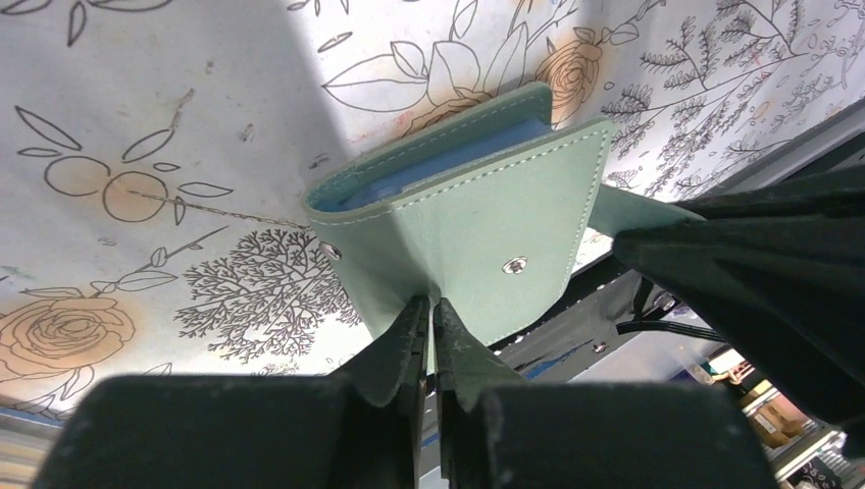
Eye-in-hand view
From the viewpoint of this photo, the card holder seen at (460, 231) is 12.4cm away.
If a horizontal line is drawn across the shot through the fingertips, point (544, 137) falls above it.
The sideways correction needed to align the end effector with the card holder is 0.9cm right.
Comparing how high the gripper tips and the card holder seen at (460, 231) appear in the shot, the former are lower.
